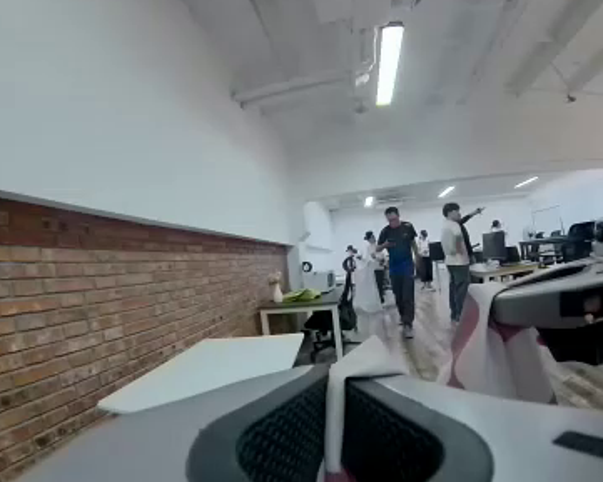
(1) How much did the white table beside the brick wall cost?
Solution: I can't tell what the table cost from a photo.
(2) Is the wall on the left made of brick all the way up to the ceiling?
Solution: No, only the lower part is brick, and the part above it is plain and pale.
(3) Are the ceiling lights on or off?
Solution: The ceiling lights are on.
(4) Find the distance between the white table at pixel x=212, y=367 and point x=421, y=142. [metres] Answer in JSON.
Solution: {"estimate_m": 3.98}
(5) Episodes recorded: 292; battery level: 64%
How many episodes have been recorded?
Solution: 292 episodes have been recorded.
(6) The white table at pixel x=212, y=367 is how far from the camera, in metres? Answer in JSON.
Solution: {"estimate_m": 0.99}
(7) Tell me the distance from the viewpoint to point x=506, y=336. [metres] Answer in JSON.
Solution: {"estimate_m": 0.15}
